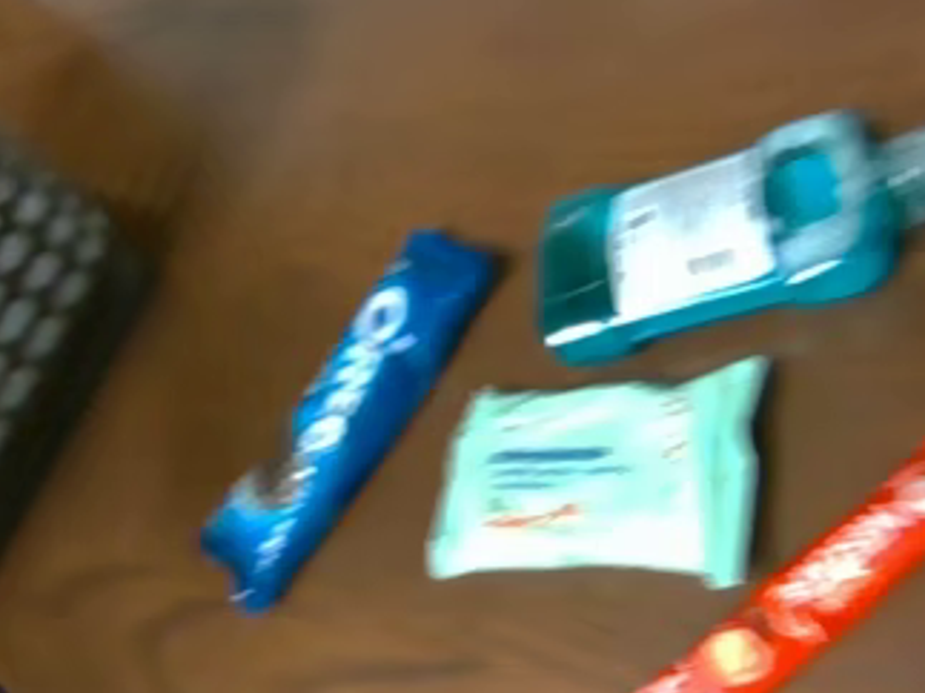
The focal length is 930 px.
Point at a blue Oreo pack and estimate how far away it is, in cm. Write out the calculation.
Position in the image: (267, 528)
Opposite edges: (232, 580), (466, 248)
Span in the image = sqrt((466 - 232)^2 + (580 - 248)^2) = 406 px
Actual span ≈ 19.3 cm
Depth = focal length * actual span / span in the image = 930 * 19.3 / 406 = 44.2 cm
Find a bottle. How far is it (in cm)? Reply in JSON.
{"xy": [766, 230], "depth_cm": 33.3}
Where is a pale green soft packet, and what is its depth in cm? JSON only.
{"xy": [599, 476], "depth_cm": 34.8}
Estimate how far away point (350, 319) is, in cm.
49.2
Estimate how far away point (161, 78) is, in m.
0.718
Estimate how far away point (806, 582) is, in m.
0.305
